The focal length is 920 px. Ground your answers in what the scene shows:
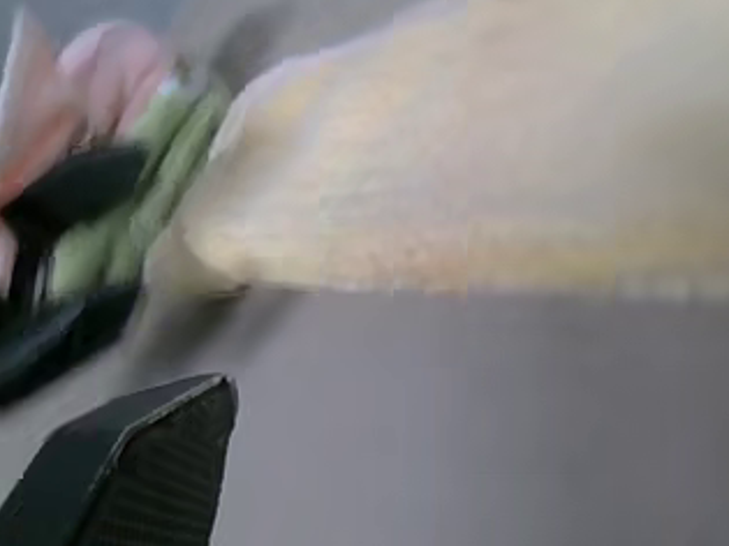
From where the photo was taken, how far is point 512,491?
17.4 centimetres

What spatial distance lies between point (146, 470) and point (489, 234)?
5.65 inches

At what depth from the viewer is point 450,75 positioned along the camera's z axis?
0.845ft

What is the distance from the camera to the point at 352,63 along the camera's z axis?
33.0 cm

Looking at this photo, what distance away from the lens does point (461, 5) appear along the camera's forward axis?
275 millimetres

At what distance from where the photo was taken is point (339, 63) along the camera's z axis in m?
0.343

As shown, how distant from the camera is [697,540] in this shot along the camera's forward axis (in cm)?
13.0

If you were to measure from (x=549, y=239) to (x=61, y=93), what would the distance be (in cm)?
34.7

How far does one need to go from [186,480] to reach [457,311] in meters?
0.133

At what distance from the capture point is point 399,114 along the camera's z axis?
0.276 metres

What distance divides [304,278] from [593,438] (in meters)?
0.150

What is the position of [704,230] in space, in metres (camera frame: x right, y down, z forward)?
(0.059, -0.008, 0.155)

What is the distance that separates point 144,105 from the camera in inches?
18.52

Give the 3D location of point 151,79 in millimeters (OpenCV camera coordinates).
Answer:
(-104, -96, 475)

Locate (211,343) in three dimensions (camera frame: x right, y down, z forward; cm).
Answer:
(-5.4, 2.6, 33.9)

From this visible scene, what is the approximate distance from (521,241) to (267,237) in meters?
0.133

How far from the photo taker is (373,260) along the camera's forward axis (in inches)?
10.10
